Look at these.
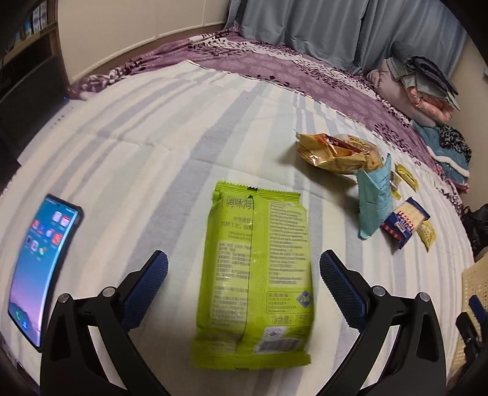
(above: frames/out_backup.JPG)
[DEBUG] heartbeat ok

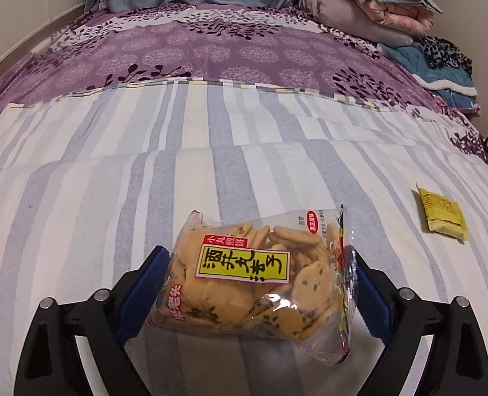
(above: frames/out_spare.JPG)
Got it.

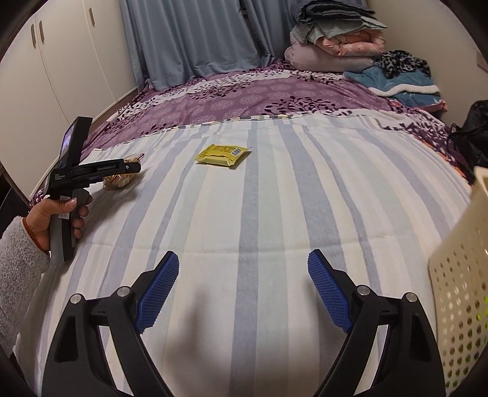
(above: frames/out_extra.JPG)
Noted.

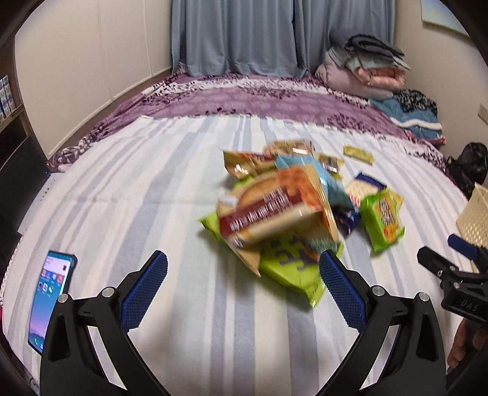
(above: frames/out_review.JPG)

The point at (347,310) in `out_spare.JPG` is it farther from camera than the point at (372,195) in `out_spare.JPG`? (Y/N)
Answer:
N.
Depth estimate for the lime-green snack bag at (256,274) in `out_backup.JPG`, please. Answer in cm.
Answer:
11.8 cm.
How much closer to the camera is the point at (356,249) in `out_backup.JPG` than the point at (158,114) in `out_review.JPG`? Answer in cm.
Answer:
50.3 cm.
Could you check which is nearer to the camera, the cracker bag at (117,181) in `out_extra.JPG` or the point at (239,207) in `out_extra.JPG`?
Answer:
The point at (239,207) in `out_extra.JPG`.
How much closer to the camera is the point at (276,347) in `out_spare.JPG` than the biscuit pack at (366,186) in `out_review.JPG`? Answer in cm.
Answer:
14.3 cm.
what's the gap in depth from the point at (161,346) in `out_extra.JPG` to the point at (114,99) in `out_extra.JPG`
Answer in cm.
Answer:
81.3 cm.
